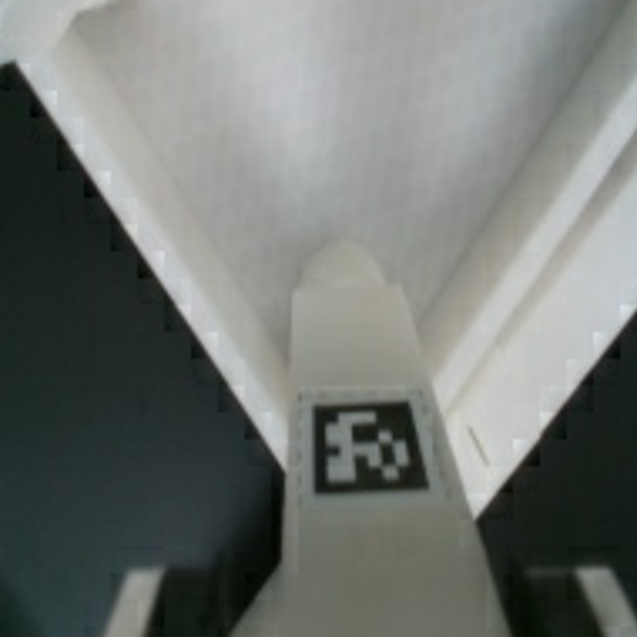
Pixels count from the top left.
Query: Estimate the camera's range to the spot at (303, 424). In cm, please. Just the number.
Result: 10.6
Query: Report the point-to-point distance between the spot at (414, 471) and the spot at (303, 424). In cm, please. Just the number.
Result: 2.3
Query: Depth estimate for the spot at (41, 440), please. In cm, please. Just the number.
Result: 18.8
Query: the spot at (219, 246) or the spot at (414, 471) nearer to camera
Result: spot at (414, 471)
Query: How far away from the viewer does the spot at (507, 5) sit? In cm, please. Just the number.
Result: 16.2
Query: Depth estimate for the spot at (62, 387), please. In cm, please. Just the number.
Result: 18.4
Query: Is the spot at (350, 125) more than 40 centimetres from where the picture was taken? (Y/N)
Result: N
